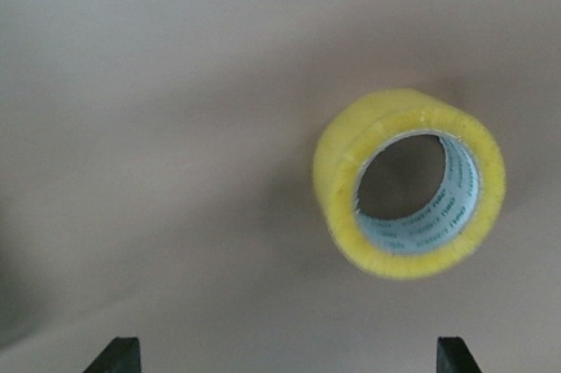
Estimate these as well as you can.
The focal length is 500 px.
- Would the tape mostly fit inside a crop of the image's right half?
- yes
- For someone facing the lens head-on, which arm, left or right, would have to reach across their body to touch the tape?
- right
